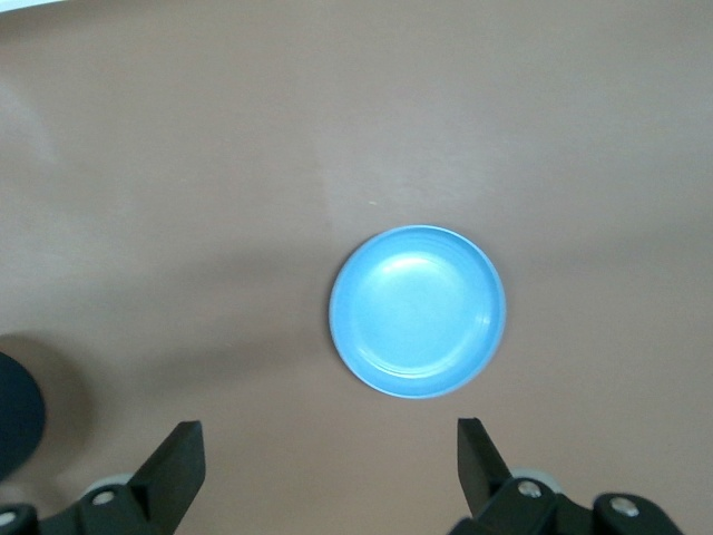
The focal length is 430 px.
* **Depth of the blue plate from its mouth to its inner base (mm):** 17
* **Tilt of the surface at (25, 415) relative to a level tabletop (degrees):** 89
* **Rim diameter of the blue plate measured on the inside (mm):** 187
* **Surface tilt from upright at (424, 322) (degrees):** 87
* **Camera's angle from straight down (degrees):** 7
